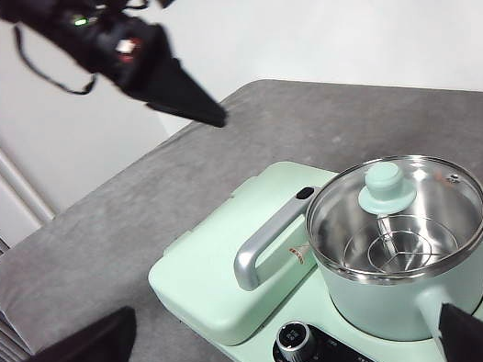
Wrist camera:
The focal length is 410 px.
What's the lateral misalignment of the pot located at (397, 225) relative to the jaws? Answer in a sentence. Answer: The lateral offset of the pot from the gripper fingertips is 4.1 inches right.
For this image, determine the depth of the pot. Answer in a sentence. Answer: The pot is at a depth of 15.4 inches.
